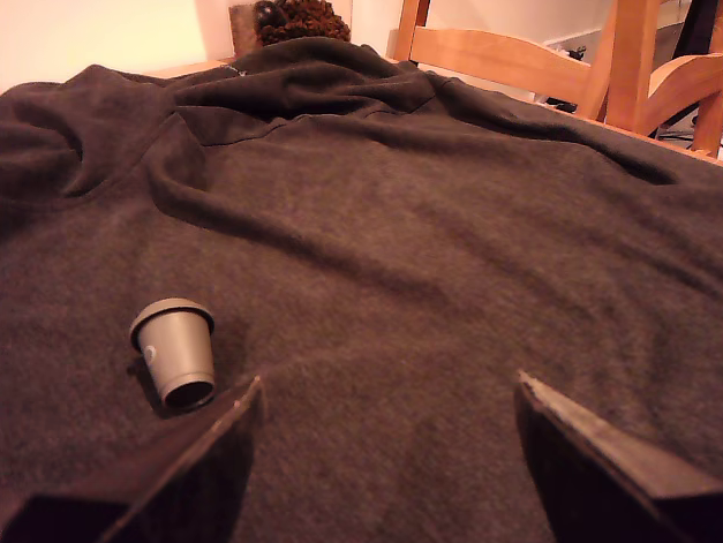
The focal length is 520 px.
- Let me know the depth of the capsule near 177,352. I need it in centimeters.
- It's 21.9 cm away.
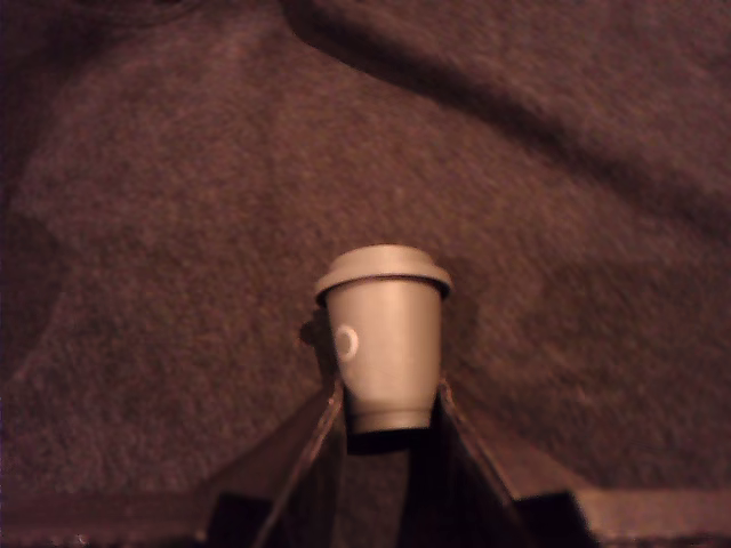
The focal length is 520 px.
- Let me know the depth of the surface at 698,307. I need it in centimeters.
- It's 15.2 cm away.
